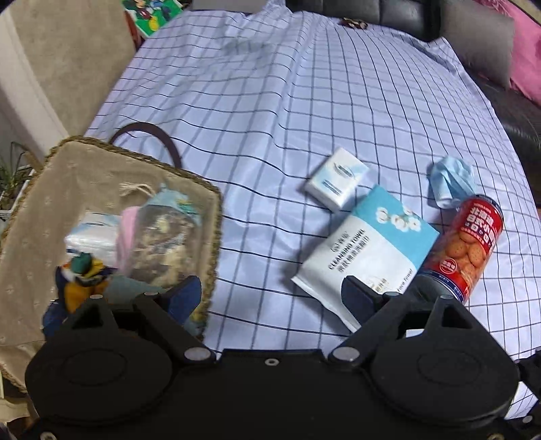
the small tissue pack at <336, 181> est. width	5.4 centimeters
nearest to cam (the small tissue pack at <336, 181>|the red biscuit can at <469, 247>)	the red biscuit can
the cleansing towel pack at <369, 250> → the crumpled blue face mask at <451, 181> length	19.4 centimeters
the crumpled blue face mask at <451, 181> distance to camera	29.6 centimeters
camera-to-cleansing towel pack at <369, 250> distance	23.8 centimeters
